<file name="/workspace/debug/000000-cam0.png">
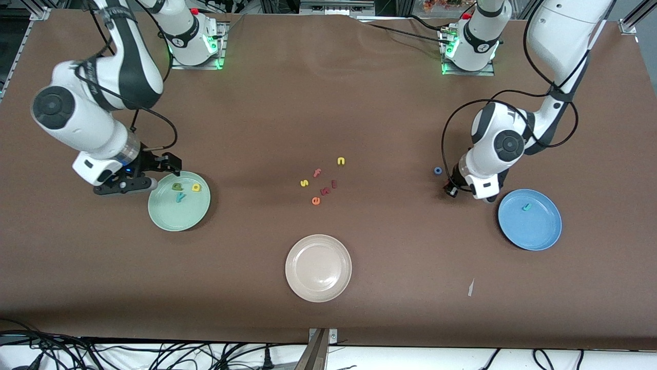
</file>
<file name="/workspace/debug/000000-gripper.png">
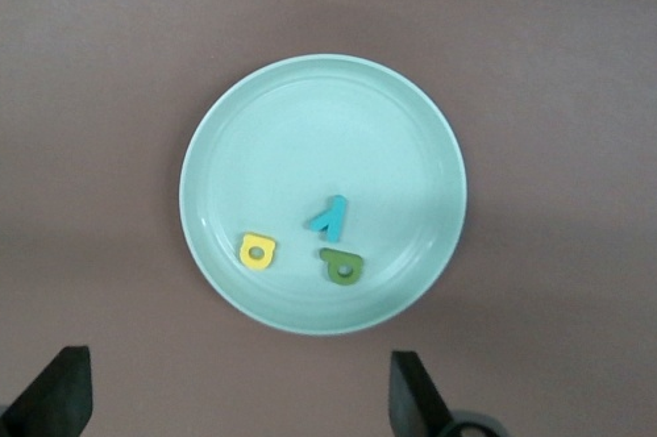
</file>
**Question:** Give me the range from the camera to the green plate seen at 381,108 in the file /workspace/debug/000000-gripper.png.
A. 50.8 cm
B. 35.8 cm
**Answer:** B

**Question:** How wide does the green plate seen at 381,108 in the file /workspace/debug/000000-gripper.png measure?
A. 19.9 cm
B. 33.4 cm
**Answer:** A

